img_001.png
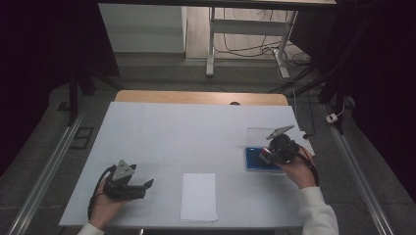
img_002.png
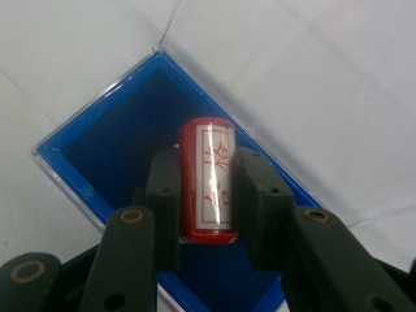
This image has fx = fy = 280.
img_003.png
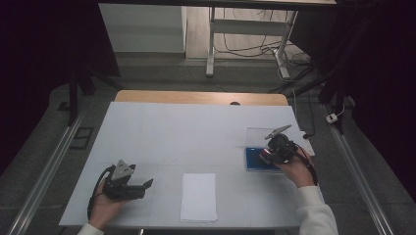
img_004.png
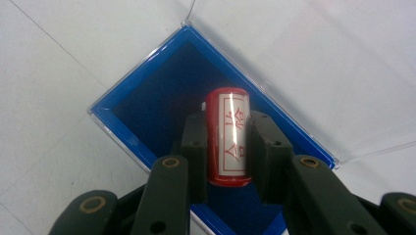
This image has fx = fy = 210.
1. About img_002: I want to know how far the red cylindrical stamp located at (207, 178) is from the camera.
9.5 centimetres from the camera.
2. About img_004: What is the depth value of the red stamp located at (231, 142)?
The depth is 9.3 centimetres.
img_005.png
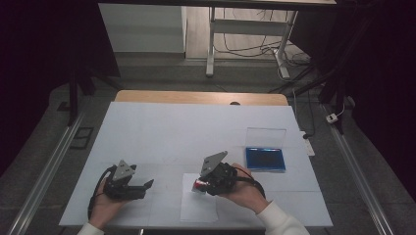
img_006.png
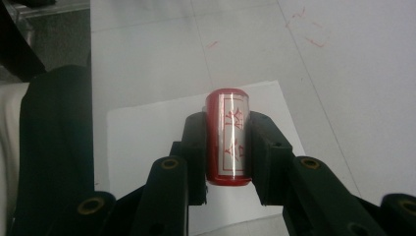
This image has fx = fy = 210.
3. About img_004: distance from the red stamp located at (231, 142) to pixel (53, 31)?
Estimated: 14.8 centimetres.
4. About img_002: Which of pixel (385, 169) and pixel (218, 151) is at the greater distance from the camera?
It would be pixel (385, 169).
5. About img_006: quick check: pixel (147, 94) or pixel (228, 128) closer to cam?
Pixel (228, 128) is closer to the camera.
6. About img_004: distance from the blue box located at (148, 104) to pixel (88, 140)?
I'd say 4.8 centimetres.
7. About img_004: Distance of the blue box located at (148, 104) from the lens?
It's 13.1 centimetres away.
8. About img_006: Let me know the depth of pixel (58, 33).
The camera is 91.8 centimetres from pixel (58, 33).
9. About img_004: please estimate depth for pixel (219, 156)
9.2 centimetres from the camera.
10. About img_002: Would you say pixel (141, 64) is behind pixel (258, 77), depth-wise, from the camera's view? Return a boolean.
False
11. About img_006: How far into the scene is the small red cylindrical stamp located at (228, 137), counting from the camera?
Somewhere near 9.4 centimetres.
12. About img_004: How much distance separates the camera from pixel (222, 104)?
9.7 centimetres from the camera.
